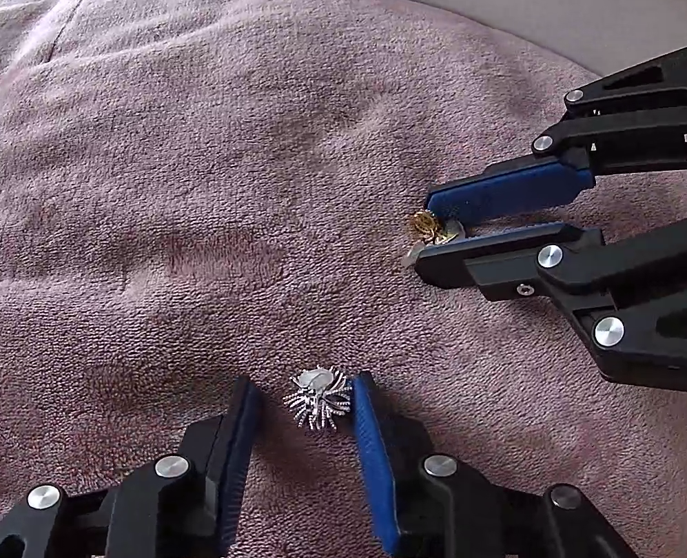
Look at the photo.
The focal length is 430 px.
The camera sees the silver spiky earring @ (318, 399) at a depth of 4 inches.
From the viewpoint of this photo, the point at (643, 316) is 3 inches away.
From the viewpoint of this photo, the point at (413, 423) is 4 inches away.
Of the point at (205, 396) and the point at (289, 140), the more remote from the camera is the point at (289, 140).
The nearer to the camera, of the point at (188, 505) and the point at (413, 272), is the point at (188, 505).
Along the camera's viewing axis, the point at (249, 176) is 6 inches out.
